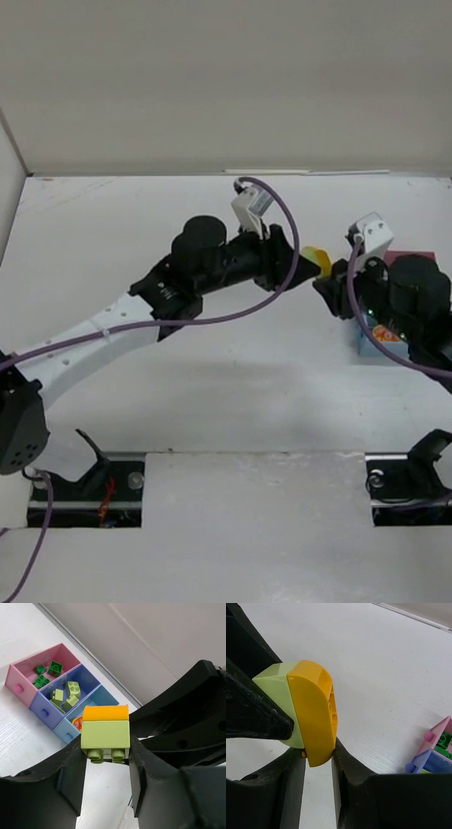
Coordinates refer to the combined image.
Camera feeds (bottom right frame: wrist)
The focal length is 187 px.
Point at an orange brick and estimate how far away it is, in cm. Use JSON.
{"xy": [314, 709], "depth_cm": 10.7}
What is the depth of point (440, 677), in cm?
44.5
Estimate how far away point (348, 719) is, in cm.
42.4
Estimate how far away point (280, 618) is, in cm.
56.3
